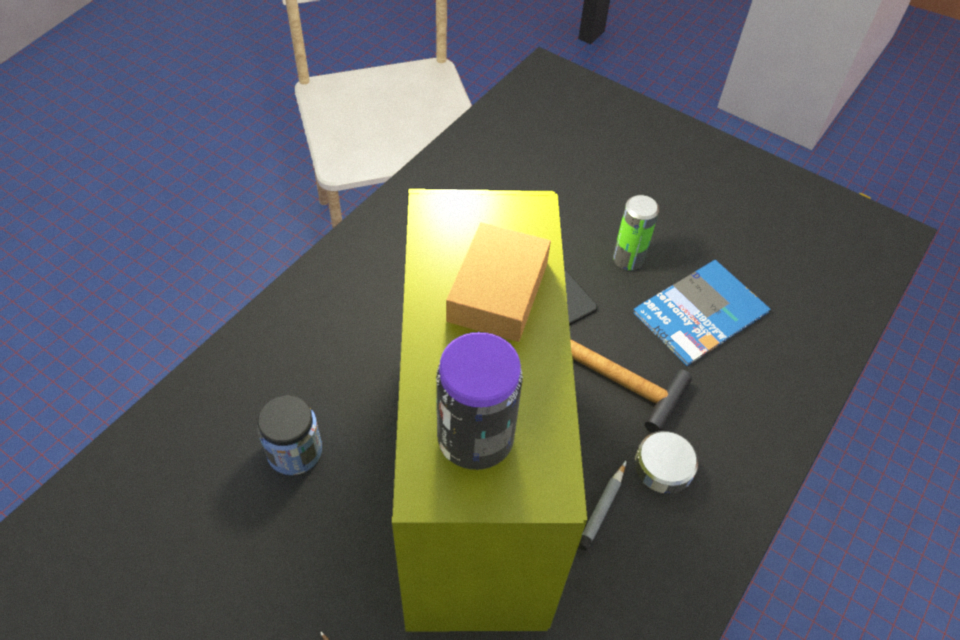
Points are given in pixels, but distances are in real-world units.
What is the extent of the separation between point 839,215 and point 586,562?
0.826m

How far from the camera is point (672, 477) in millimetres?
1174

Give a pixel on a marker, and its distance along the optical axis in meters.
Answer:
(601, 510), 1.162 meters

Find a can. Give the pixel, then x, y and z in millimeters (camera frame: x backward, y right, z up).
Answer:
(635, 232), at (-1357, 250, 141)

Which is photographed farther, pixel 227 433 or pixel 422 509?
pixel 227 433

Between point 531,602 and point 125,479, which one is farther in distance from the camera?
point 125,479

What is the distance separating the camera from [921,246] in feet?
4.901

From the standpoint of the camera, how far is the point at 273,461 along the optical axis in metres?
1.167

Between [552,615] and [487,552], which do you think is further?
[552,615]

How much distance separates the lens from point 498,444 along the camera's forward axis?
79.0cm

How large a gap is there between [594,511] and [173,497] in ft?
1.910

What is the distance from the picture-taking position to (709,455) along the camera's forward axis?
4.053ft

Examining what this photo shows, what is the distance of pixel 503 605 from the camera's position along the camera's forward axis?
3.261 ft

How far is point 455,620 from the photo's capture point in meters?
1.039

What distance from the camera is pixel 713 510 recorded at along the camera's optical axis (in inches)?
46.65

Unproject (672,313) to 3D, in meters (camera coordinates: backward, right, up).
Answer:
(-1.376, 0.313, 0.011)

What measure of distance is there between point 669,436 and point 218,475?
64.3 cm

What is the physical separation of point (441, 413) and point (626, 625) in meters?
0.494

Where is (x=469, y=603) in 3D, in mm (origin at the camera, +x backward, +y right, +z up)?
(-986, -12, -331)
